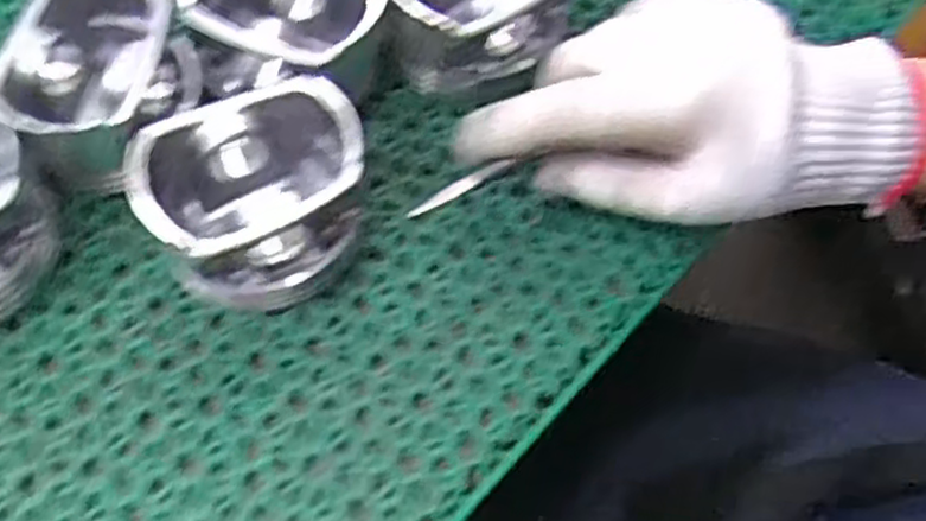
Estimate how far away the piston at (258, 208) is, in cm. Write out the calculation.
Edge pixels: (125, 193), (362, 193)
Real span ~ 8.5 cm
Span in pixels = 362 - 125 = 237 px
Focal length ~ 900 px
Distance from the camera = focal length * real span / span in pixels = 900 * 8.5 / 237 = 32.3 cm
